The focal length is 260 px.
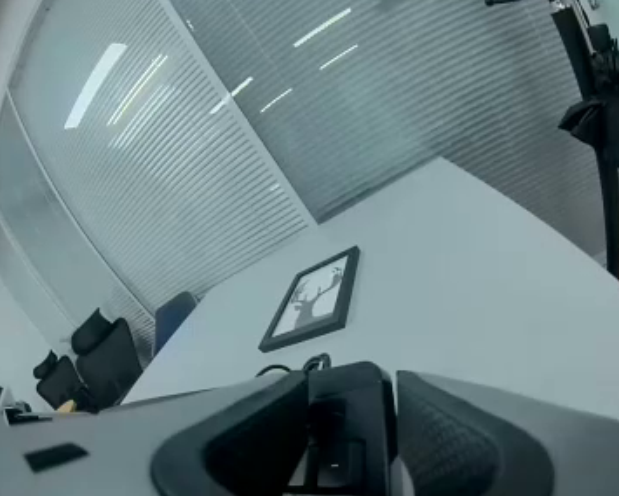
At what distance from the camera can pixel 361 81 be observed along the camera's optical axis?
0.63m

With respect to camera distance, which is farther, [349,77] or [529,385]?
[349,77]

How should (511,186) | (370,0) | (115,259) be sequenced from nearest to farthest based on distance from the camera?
(370,0)
(511,186)
(115,259)

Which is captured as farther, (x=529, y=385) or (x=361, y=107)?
(x=361, y=107)

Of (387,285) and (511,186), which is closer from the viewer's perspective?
(387,285)

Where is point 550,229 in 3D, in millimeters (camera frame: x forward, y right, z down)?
(206, 251, -19)

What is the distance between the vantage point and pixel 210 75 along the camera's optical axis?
69.5 centimetres

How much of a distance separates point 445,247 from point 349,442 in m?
0.29

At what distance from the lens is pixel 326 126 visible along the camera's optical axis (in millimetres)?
713

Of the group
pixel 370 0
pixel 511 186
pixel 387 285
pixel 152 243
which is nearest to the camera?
pixel 387 285

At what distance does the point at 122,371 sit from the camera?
1.28m

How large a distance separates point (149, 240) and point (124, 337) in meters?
0.70

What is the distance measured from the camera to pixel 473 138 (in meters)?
0.62

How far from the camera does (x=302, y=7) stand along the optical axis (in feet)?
1.86

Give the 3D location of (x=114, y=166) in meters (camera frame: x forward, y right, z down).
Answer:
(0.946, -0.812, -0.324)

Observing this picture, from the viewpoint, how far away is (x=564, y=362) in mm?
116

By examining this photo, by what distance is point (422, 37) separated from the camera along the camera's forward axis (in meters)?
0.53

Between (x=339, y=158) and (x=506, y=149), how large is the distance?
1.645ft

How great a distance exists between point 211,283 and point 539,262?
1117 mm

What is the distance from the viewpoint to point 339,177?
774 millimetres

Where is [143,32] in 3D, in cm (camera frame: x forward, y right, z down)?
(67.6, -59.2, -72.0)

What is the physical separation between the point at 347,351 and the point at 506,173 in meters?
0.73

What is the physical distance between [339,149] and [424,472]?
76.2 centimetres
